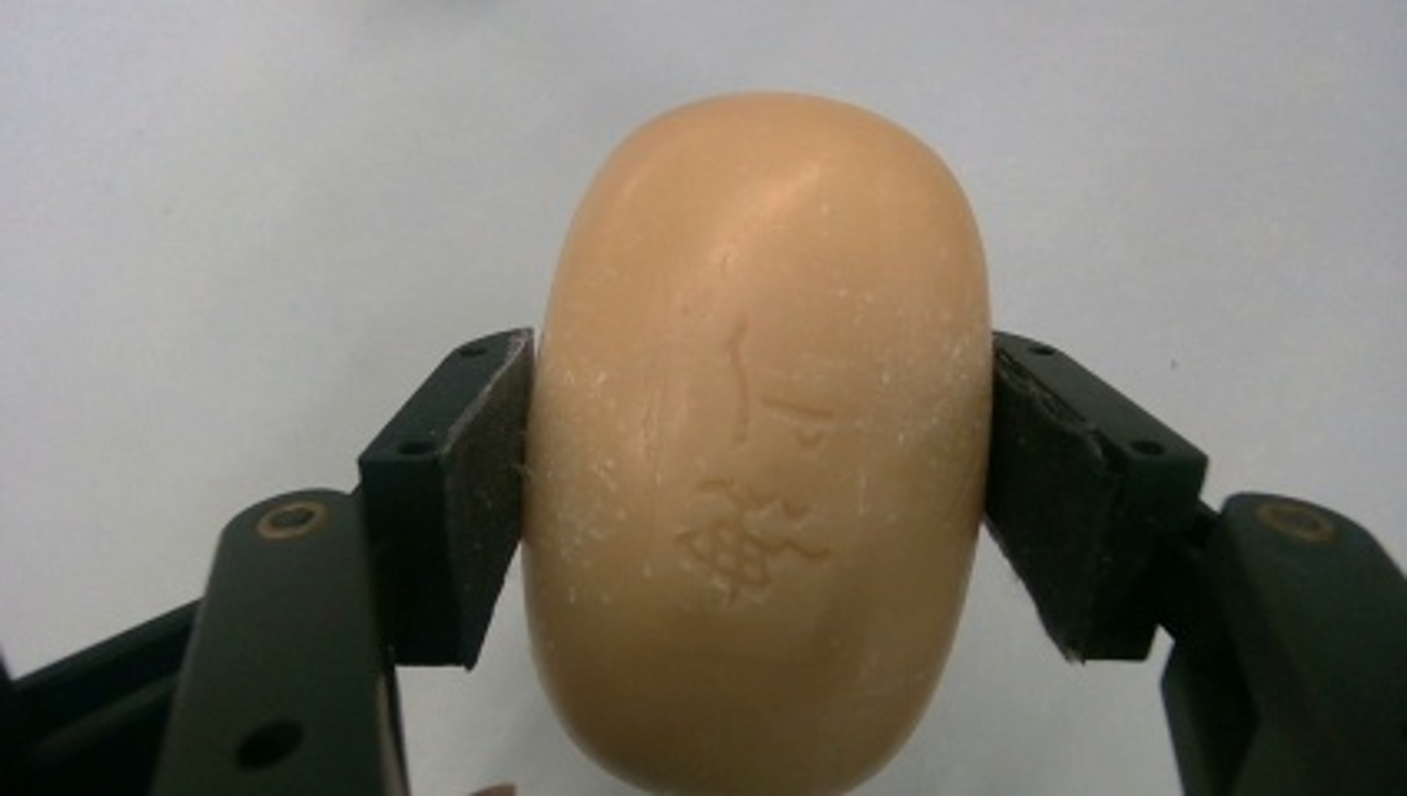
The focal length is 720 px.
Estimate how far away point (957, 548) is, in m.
0.088
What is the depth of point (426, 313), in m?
0.173
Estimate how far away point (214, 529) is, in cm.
16.8
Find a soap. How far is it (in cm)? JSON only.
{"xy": [758, 419], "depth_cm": 7.8}
